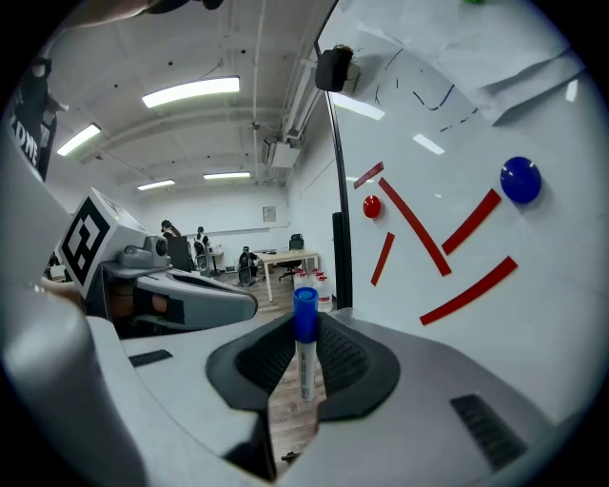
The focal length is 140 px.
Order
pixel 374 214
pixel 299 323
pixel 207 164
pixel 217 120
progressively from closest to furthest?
pixel 299 323 < pixel 374 214 < pixel 217 120 < pixel 207 164

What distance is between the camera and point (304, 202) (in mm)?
3449

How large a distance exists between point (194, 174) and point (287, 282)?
429.7cm

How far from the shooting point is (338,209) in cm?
197.3

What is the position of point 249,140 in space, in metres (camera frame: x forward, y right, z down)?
(2.830, -1.323, -2.397)

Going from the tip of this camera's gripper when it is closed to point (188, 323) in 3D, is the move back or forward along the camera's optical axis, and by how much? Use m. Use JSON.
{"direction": "back", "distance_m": 0.022}

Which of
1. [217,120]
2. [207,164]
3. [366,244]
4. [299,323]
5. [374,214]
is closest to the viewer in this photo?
[299,323]

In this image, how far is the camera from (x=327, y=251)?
97.04 inches

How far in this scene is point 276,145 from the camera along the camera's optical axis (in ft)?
8.135

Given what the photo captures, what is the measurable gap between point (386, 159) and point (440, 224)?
0.323 ft

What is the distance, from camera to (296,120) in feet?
5.882

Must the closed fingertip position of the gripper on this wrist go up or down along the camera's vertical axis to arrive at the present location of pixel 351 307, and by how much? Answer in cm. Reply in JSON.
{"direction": "down", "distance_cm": 6.0}

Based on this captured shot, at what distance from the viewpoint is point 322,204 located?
2.484 metres

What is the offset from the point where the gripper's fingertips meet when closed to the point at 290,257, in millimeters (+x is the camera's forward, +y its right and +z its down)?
(2713, -301, 243)

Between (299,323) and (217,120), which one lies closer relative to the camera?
(299,323)

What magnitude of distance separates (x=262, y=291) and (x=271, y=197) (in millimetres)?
3080

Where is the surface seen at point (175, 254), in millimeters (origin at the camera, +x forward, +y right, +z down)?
(1317, -1503, 139)

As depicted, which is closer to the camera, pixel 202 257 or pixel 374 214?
pixel 374 214

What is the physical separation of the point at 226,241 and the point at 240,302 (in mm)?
5114

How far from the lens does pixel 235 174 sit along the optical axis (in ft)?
11.397

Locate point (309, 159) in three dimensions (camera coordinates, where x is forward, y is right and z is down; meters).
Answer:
(2.783, 0.073, -1.753)

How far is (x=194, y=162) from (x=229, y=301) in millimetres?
4976

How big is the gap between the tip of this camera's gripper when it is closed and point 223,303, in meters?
0.062

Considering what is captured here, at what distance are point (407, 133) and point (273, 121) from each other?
10.450ft

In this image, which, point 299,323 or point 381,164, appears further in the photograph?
point 381,164

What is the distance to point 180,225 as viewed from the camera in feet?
12.497

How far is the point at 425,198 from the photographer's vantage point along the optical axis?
0.362 feet
